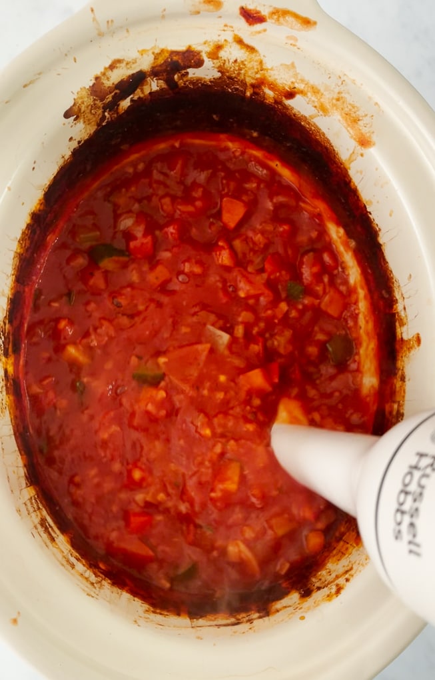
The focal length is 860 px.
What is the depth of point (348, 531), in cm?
41.5
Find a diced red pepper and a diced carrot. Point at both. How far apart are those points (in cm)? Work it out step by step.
Diced red pepper: at (132, 550), depth ≈ 41.2 cm
Diced carrot: at (185, 364), depth ≈ 40.7 cm
Offset across the image ≈ 9.3 cm
Depth offset = 41.2 - 40.7 = 0.5 cm
Straight-line distance = sqrt(offset across the image^2 + depth offset^2) = sqrt(9.3^2 + 0.5^2) = 9.3 cm
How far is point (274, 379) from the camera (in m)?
0.41
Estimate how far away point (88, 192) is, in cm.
42.3
